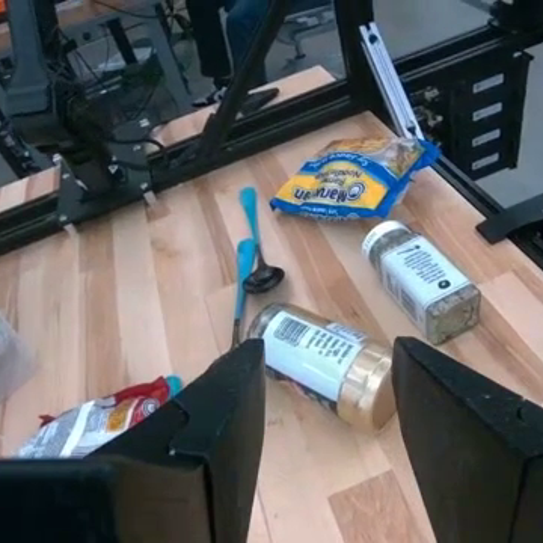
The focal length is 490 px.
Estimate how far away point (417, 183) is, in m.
0.523
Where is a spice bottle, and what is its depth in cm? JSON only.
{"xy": [323, 356], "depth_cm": 32.8}
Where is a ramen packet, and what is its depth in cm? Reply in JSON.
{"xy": [350, 183], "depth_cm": 47.7}
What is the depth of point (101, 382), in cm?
43.6
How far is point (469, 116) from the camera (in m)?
0.695
